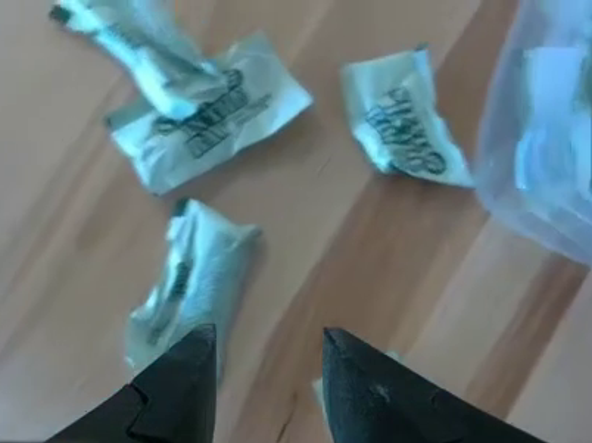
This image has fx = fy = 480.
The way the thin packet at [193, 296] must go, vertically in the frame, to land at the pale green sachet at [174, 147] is up.
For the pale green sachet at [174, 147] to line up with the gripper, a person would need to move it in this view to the right.
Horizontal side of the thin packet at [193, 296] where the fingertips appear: right
